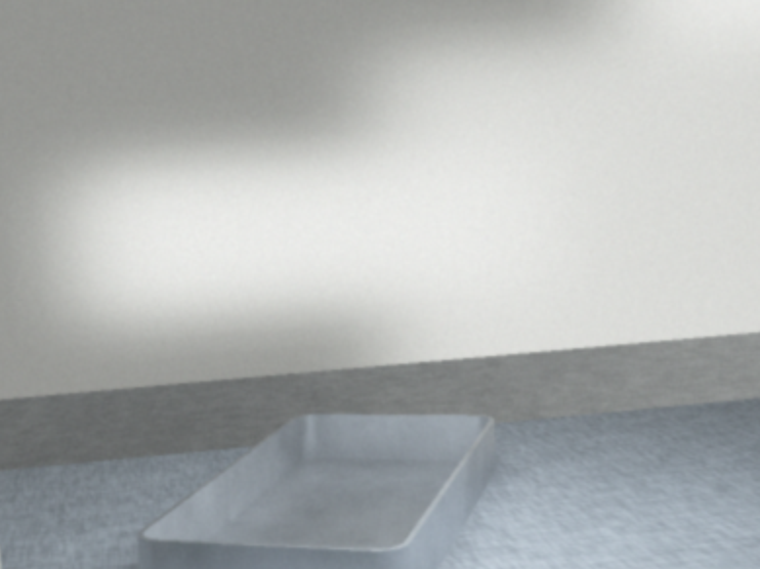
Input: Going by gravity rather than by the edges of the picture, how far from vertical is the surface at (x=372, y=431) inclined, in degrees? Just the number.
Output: 0
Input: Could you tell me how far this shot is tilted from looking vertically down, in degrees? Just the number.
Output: 83
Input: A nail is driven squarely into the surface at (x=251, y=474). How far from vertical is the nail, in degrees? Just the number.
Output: 90
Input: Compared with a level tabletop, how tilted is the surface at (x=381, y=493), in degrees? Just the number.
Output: 0
